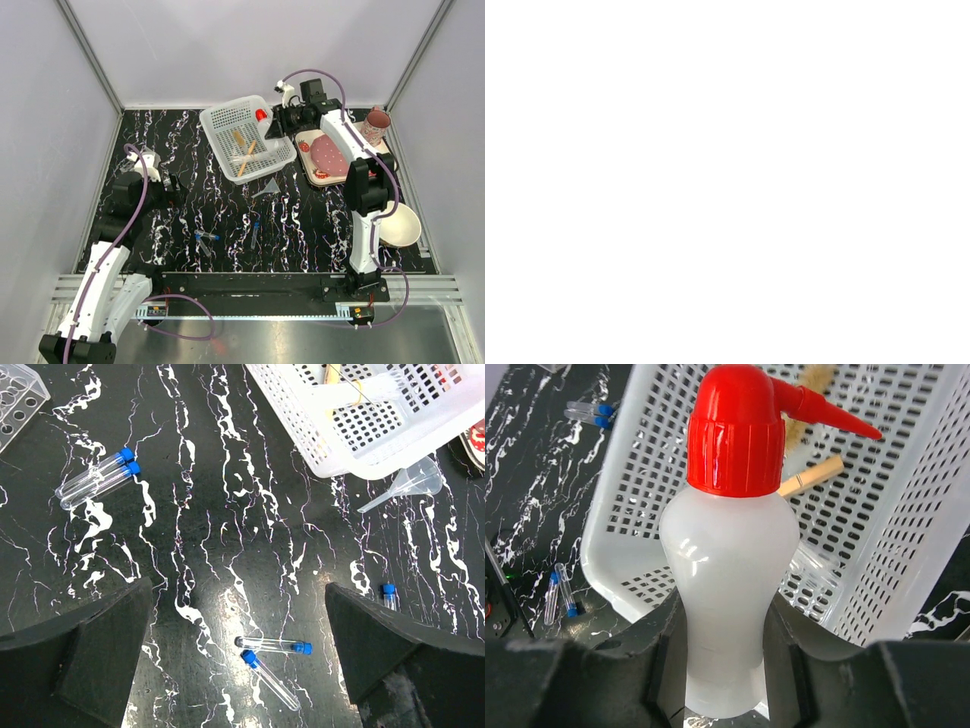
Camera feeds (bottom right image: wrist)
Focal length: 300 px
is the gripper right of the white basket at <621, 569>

Yes

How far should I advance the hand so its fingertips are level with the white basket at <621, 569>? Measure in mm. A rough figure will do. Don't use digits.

Ninety millimetres

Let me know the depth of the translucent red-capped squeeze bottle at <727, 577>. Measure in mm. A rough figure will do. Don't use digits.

Ninety-five millimetres

